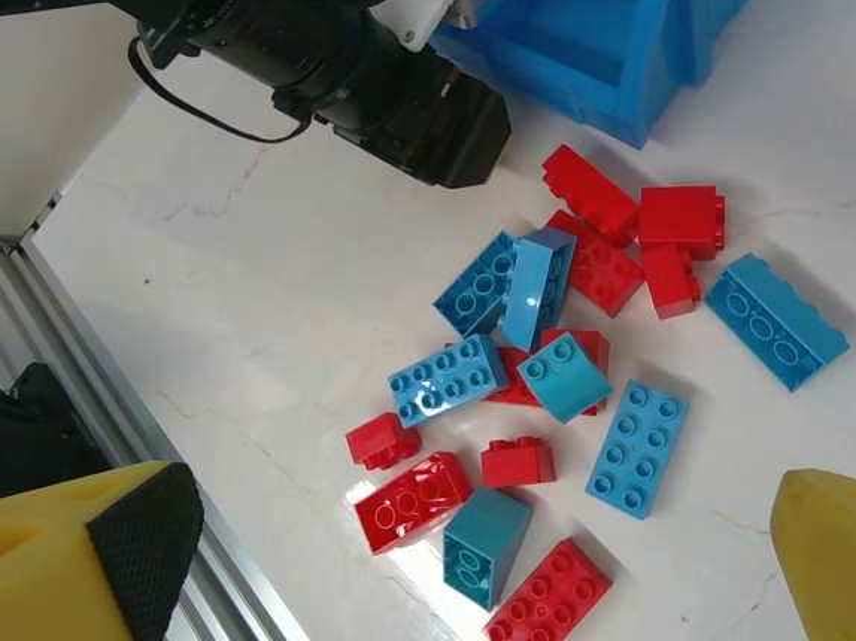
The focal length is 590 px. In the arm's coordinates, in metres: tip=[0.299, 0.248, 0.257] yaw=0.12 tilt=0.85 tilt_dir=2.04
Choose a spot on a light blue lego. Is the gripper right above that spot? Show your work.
Light blue lego: pixel (786, 334)
Going straight down, the gripper lands at: (639, 481)
Error right in the image ~ 0.076 m
Error up in the image ~ 0.067 m
Image right, in the arm's axes = (cos(yaw), sin(yaw)) = (cos(0.12), sin(0.12)) = (0.993, 0.120)
Image up, in the arm's axes = (-sin(yaw), cos(yaw)) = (-0.120, 0.993)
Move = error right * image right + error up * image up = 0.076 * (0.993, 0.120) + 0.067 * (-0.120, 0.993) = (0.067, 0.076) m
New position = tip + move = (0.299, 0.248) + (0.067, 0.076) = (0.366, 0.324) m
Distance to move = sqrt(0.067**2 + 0.076**2) = 0.101 m
Lined up (within 0.02 m)? 0.101 >= 0.02, so no
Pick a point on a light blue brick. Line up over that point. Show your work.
Light blue brick: pixel (485, 532)
Going straight down, the gripper lands at: (639, 481)
Error right in the image ~ -0.079 m
Error up in the image ~ -0.027 m
Image right, in the arm's axes = (cos(yaw), sin(yaw)) = (cos(0.12), sin(0.12)) = (0.993, 0.120)
Image up, in the arm's axes = (-sin(yaw), cos(yaw)) = (-0.120, 0.993)
Move = error right * image right + error up * image up = -0.079 * (0.993, 0.120) + (-0.027) * (-0.120, 0.993) = (-0.075, -0.036) m
New position = tip + move = (0.299, 0.248) + (-0.075, -0.036) = (0.224, 0.212) m
Distance to move = sqrt((-0.075)**2 + (-0.036)**2) = 0.083 m
Lined up before the move (within 0.02 m)? 0.083 >= 0.02, so no
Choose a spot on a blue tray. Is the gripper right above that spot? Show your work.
Blue tray: pixel (604, 58)
Going straight down, the gripper lands at: (639, 481)
Error right in the image ~ -0.003 m
Error up in the image ~ 0.265 m
Image right, in the arm's axes = (cos(yaw), sin(yaw)) = (cos(0.12), sin(0.12)) = (0.993, 0.120)
Image up, in the arm's axes = (-sin(yaw), cos(yaw)) = (-0.120, 0.993)
Move = error right * image right + error up * image up = -0.003 * (0.993, 0.120) + 0.265 * (-0.120, 0.993) = (-0.035, 0.263) m
New position = tip + move = (0.299, 0.248) + (-0.035, 0.263) = (0.264, 0.511) m
Distance to move = sqrt((-0.035)**2 + 0.263**2) = 0.265 m
Lined up (within 0.02 m)? 0.265 >= 0.02, so no
